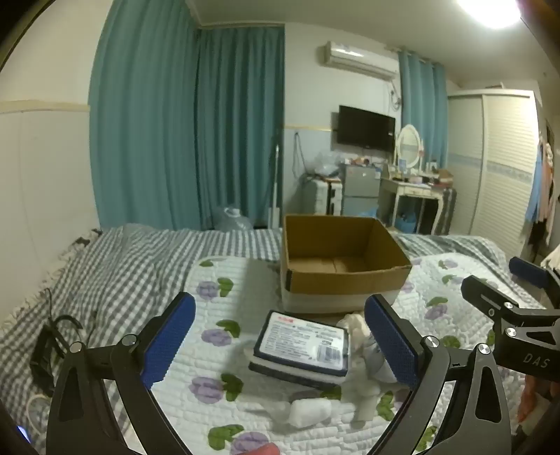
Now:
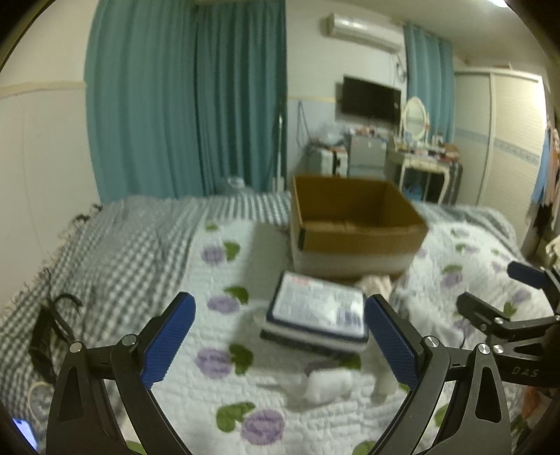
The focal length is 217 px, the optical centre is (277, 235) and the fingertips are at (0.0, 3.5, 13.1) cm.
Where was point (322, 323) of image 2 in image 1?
[303, 358]
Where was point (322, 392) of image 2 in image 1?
[303, 418]
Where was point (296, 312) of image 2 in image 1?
[280, 348]
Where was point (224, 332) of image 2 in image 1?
[216, 362]
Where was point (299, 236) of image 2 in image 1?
[286, 277]
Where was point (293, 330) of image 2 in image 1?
[278, 364]
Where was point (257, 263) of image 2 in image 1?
[248, 298]
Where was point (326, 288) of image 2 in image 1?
[309, 327]
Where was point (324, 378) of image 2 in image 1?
[305, 406]
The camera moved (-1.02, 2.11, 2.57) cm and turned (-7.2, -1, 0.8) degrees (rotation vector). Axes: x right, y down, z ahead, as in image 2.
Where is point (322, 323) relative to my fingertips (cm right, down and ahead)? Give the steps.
Match in image 1: (303, 358)
Lens distortion: large, but it has little effect on this depth
Corrected for the turn = (303, 358) rotated by (7.2, 1, -0.8) degrees = (307, 324)
Disparity in x = 307 - 322 = -15 px
Pixels from centre = 307 - 277 = 30 px
Depth = (focal length * move right - pixels from centre * move ahead) / disparity = (217 * (-1.02) - 30 * 2.57) / (-15) = (-221.34 - 77.1) / (-15) = -298.44 / (-15) = 19.9 cm
Right of the camera: about 4.4 cm
Down from the camera: about 8.7 cm
From the fingertips = (right, down, depth) - fingertips = (4.4, 8.7, 19.9) - (0.0, 3.5, 13.1) = (4.4, 5.2, 6.8) cm
Would closing now pinch that exact spot? no
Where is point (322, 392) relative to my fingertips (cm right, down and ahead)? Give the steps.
Match in image 1: (303, 418)
Lens distortion: too large to triangulate
Depth by eye: about 17.2 cm
Right of the camera: about 4.5 cm
Down from the camera: about 15.7 cm
From the fingertips = (right, down, depth) - fingertips = (4.5, 15.7, 17.2) - (0.0, 3.5, 13.1) = (4.5, 12.2, 4.1) cm
Would closing now pinch that exact spot? no
